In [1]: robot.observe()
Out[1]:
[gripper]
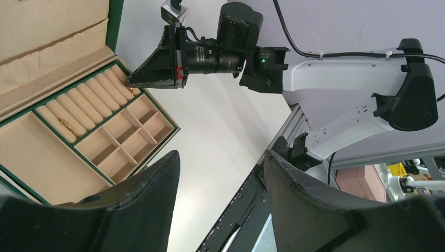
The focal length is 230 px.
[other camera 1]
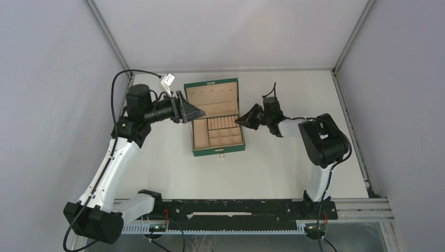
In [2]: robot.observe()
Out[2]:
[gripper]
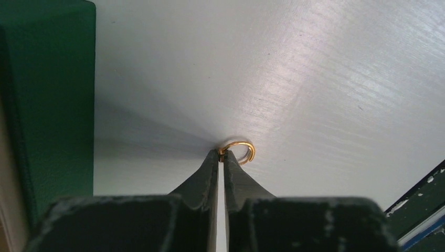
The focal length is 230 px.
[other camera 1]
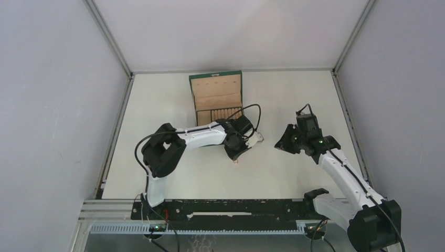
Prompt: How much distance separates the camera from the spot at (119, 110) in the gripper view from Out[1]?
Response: ~364 mm

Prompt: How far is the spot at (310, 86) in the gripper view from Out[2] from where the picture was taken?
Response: ~132 mm

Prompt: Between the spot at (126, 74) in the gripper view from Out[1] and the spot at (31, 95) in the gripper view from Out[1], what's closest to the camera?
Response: the spot at (31, 95) in the gripper view from Out[1]

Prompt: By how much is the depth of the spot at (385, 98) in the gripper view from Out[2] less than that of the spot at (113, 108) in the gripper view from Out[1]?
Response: 221 mm

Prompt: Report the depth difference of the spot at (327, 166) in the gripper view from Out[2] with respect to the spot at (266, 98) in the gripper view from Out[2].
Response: ~37 mm

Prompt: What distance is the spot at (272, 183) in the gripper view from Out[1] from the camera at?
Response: ~121 mm

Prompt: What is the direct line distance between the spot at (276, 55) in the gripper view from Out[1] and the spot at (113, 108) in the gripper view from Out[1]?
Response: ~286 mm

